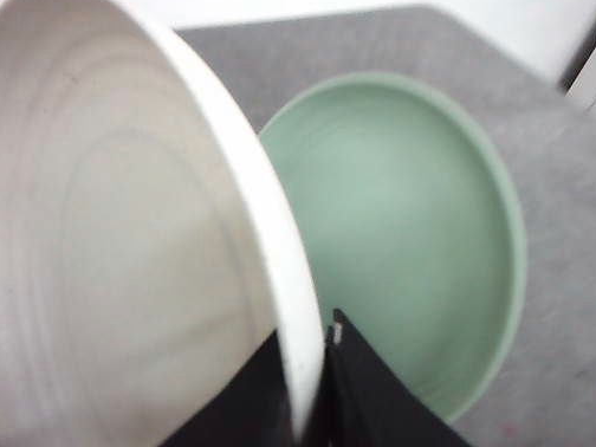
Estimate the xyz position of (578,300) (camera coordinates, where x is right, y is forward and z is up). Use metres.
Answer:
(0.241, 0.459, -0.066)

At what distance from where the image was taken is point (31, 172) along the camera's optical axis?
0.21 m

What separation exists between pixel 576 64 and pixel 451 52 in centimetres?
72.7

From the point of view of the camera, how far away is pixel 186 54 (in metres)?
0.10

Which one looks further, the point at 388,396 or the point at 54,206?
the point at 54,206

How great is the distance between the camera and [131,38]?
141 millimetres

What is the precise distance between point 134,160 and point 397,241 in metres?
0.18

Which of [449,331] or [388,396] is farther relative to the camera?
[449,331]

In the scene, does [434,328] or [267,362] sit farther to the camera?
[434,328]

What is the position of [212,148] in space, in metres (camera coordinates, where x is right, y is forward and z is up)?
(-0.022, 0.137, 0.019)

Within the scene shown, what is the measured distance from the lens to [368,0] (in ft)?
2.52

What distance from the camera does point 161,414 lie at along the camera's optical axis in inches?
6.80

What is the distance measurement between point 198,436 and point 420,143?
0.777 ft

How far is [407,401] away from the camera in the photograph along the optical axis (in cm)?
8.7

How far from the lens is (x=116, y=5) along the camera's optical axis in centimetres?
13.2

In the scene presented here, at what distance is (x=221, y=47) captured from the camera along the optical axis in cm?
61.5

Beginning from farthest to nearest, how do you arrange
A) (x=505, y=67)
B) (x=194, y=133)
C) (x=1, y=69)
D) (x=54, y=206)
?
(x=505, y=67) > (x=54, y=206) > (x=1, y=69) > (x=194, y=133)

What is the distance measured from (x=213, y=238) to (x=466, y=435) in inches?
11.06

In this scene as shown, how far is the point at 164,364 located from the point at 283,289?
99 millimetres

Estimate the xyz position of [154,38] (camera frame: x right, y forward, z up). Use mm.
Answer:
(-27, 99, 34)

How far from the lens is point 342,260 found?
332mm

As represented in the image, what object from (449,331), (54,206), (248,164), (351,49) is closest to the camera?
(248,164)

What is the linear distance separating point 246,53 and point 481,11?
1.739 feet
